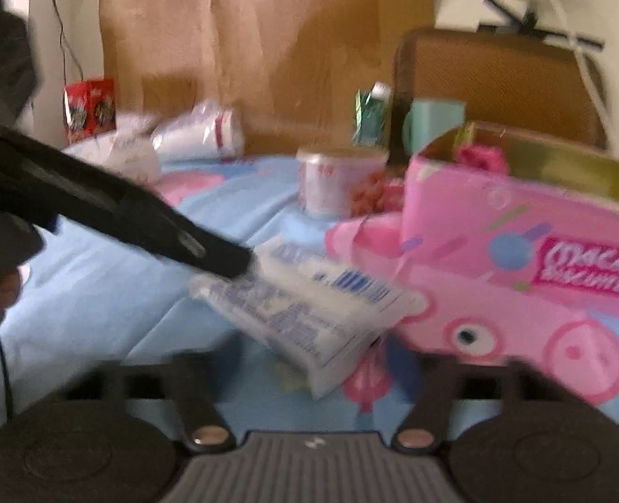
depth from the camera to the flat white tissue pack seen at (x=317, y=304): 17cm
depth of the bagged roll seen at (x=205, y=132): 53cm
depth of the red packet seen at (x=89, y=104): 54cm
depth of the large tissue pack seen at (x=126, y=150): 40cm
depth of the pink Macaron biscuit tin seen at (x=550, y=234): 17cm
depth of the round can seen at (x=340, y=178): 29cm
